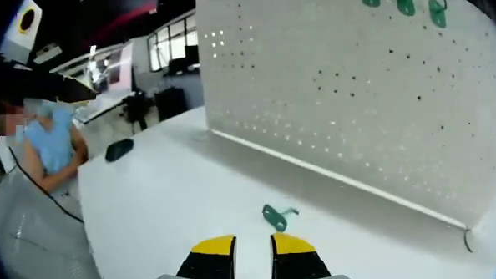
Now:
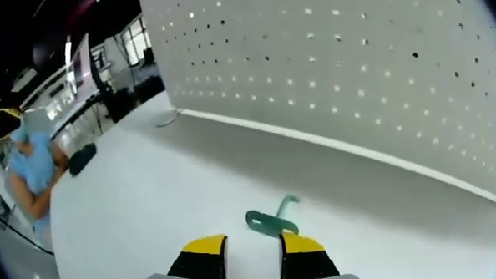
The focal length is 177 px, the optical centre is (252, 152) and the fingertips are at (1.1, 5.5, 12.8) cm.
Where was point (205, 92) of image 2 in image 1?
[239, 122]
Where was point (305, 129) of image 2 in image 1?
[311, 162]
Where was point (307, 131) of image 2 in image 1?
[313, 164]
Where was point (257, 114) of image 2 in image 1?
[277, 145]
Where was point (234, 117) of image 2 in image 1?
[259, 145]
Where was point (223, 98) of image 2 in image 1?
[251, 129]
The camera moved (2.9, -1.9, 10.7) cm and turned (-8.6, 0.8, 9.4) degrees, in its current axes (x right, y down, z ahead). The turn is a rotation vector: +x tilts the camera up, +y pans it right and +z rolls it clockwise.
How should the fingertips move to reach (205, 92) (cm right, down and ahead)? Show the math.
Match in image 1: (239, 122)
Lens distortion: too large to triangulate
Depth by eye ≈ 26.4 cm
Right of the camera ≈ -7.5 cm
Down from the camera ≈ -9.6 cm
Offset = (right, down, depth) − fingertips = (-7.5, -9.6, 26.4) − (1.1, 5.5, 12.8) = (-8.6, -15.1, 13.6) cm
Between the fingers? no
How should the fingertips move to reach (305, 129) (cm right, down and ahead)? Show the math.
Match in image 1: (311, 162)
Lens distortion: small
Without the rotation = (311, 162) rotated by (8.6, -0.8, -9.4) degrees = (307, 126)
Parallax in y = 126 − 129 = -3 px, too small to triangulate
Depth by eye ≈ 21.1 cm
Right of the camera ≈ 6.5 cm
Down from the camera ≈ -2.8 cm
Offset = (right, down, depth) − fingertips = (6.5, -2.8, 21.1) − (1.1, 5.5, 12.8) = (5.4, -8.3, 8.3) cm
Between the fingers? no
